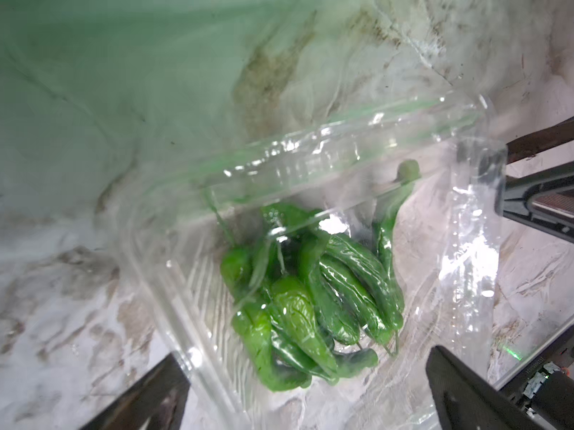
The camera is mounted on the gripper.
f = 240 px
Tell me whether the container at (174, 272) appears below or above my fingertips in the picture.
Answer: Above
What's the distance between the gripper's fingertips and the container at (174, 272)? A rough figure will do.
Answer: Roughly 0.08 metres
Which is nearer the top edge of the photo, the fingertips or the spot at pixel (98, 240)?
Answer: The spot at pixel (98, 240)
